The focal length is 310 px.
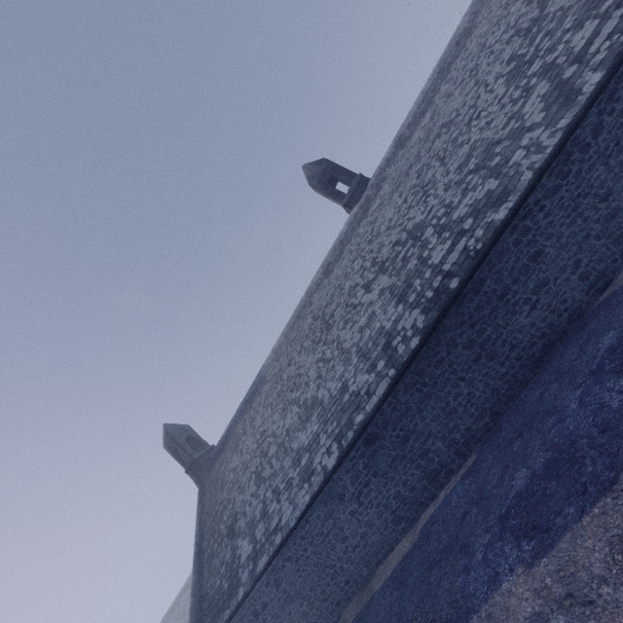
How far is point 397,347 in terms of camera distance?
9.75 meters

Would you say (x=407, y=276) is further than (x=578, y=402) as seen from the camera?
Yes

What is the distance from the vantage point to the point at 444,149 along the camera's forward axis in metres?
11.9

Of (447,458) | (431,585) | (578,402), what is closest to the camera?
(578,402)

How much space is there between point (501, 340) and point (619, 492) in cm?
487

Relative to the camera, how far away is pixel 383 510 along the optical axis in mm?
9781

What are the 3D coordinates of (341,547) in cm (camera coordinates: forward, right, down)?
(1031, 98, 781)

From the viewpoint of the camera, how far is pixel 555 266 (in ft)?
26.2

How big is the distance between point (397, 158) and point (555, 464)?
1394 centimetres

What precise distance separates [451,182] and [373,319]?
5.42 meters

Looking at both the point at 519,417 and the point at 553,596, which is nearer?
the point at 553,596

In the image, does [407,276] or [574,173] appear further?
[407,276]

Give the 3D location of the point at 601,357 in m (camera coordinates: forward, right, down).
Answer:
(6.15, 5.72, 0.91)

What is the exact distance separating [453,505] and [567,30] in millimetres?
13502

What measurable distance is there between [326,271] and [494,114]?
30.5ft

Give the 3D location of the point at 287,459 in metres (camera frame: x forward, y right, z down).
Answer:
(12.50, -0.96, 5.96)

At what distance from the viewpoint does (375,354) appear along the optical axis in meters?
10.5

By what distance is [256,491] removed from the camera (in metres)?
13.6

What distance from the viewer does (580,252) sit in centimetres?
781

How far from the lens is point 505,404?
334 inches

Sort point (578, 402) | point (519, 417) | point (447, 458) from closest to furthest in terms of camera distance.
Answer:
1. point (578, 402)
2. point (519, 417)
3. point (447, 458)

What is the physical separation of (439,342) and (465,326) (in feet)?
2.72

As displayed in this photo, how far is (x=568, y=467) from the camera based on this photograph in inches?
201
